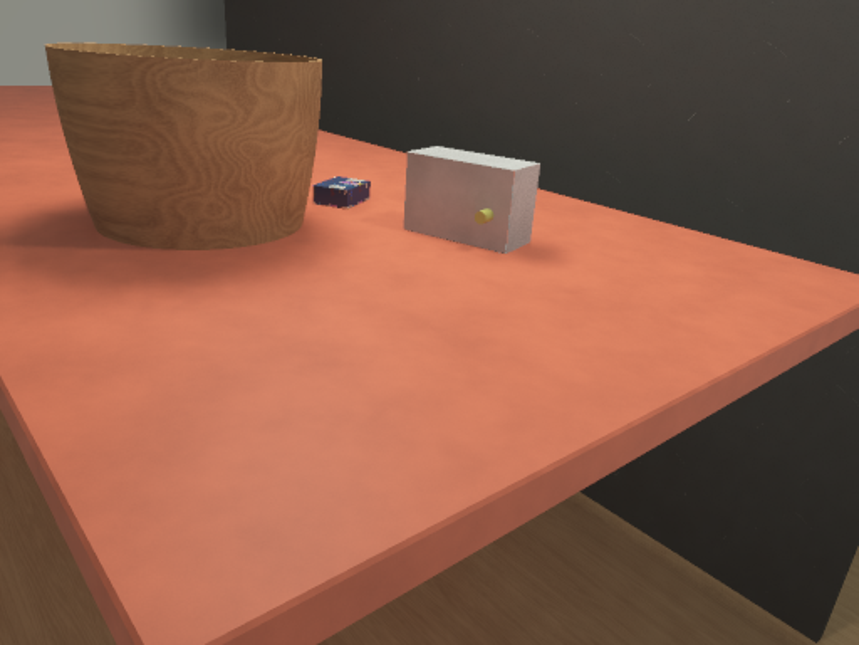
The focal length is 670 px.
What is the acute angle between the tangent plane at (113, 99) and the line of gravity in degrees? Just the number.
4
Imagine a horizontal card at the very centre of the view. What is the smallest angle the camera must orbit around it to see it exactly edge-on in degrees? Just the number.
23
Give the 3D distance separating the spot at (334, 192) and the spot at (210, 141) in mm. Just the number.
233
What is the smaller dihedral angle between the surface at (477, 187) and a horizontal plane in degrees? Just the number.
90
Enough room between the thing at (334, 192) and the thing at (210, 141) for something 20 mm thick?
yes
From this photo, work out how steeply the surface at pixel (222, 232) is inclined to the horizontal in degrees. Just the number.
78
